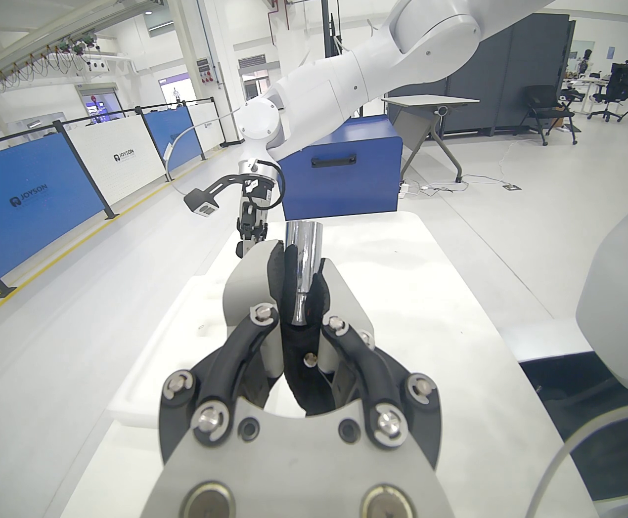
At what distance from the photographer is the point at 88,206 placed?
8.633ft

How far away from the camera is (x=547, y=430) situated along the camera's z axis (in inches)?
10.08

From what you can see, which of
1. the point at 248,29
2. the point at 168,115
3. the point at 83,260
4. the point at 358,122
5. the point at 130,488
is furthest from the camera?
the point at 248,29

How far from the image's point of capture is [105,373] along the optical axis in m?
1.066

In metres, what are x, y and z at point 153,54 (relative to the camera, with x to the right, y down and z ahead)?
(-3.571, -4.578, 4.807)

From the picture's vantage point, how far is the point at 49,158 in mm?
2176

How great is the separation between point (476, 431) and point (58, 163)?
3.824m

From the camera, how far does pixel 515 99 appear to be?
3538mm

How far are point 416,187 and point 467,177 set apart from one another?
1.930ft

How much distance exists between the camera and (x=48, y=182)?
2.185 meters

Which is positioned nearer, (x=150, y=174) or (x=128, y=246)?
(x=128, y=246)

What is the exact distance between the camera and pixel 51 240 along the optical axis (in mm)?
2224

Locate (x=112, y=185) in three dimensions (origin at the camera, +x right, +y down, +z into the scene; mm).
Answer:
(-2725, -1001, 2963)

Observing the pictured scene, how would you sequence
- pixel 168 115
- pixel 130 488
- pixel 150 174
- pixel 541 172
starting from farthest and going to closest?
1. pixel 168 115
2. pixel 150 174
3. pixel 541 172
4. pixel 130 488

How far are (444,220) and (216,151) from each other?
5.577 metres

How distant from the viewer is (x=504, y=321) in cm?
111.4

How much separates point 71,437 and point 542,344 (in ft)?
5.628

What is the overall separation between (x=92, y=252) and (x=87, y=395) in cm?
180.7

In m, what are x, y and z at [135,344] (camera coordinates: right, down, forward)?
(-0.972, 0.468, 1.196)

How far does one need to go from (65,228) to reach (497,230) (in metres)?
4.170

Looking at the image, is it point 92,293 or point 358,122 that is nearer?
point 358,122

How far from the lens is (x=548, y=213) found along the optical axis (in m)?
1.827

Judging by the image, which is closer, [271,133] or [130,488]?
[130,488]
